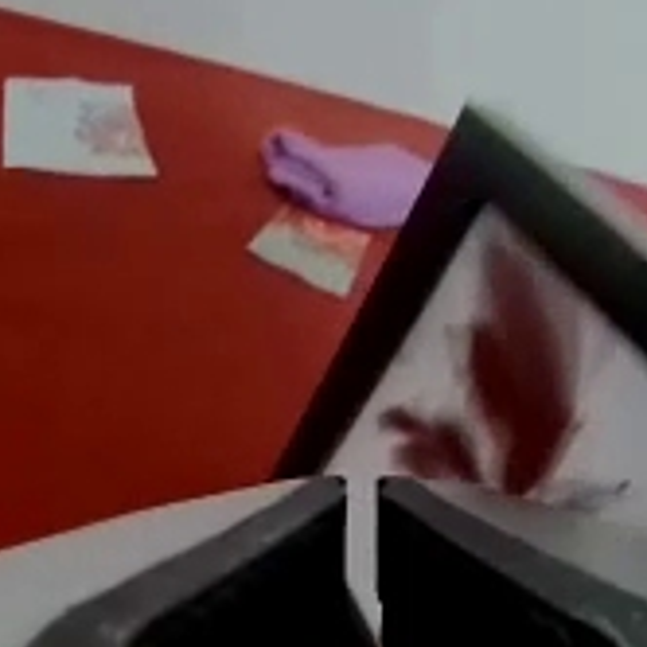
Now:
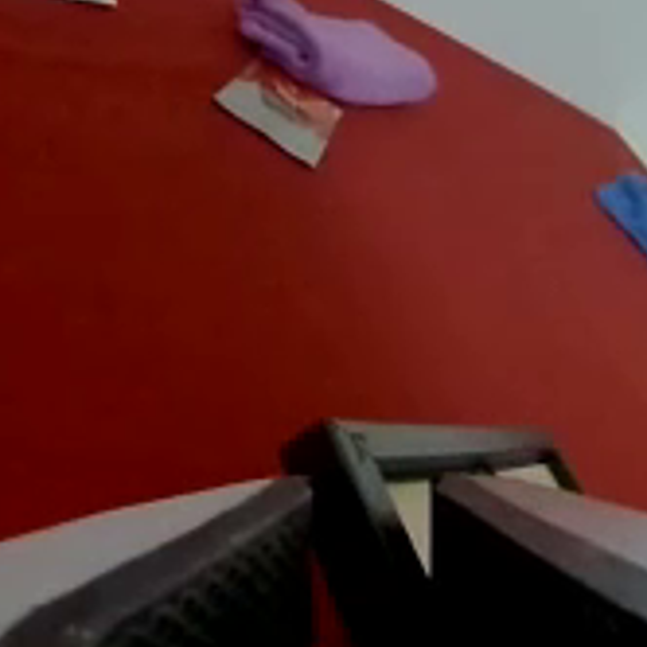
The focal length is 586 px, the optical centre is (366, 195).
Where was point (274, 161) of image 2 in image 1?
[308, 299]
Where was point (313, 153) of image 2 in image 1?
[343, 285]
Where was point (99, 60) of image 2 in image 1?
[145, 231]
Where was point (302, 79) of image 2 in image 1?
[327, 214]
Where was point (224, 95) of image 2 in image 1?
[257, 244]
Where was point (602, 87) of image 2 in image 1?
[637, 153]
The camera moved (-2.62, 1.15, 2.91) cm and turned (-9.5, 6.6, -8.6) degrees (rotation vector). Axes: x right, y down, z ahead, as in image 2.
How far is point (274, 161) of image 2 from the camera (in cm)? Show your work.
Same point in image 1: (308, 299)
Lens distortion: small
With the camera's turn undone = (308, 299) rotated by (9.5, -6.6, 8.6) degrees = (232, 187)
Parallax in x = 232 − 274 = -42 px
Pixels from centre = 232 − 366 = -134 px
Depth = (focal length × move right − pixels from centre × move ahead) ÷ parallax = (586 × (-2.62) − (-134) × 2.91) ÷ (-42) = (-1535.32 − (-389.94)) ÷ (-42) = -1145.38 ÷ (-42) = 27.3 cm
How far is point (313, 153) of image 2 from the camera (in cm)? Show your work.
Same point in image 1: (343, 285)
Lens distortion: small
With the camera's turn undone = (343, 285) rotated by (9.5, -6.6, 8.6) degrees = (270, 178)
Parallax in x = 270 − 313 = -43 px
Pixels from centre = 270 − 366 = -96 px
Depth = (focal length × move right − pixels from centre × move ahead) ÷ parallax = (586 × (-2.62) − (-96) × 2.91) ÷ (-43) = (-1535.32 − (-279.36)) ÷ (-43) = -1255.96 ÷ (-43) = 29.2 cm
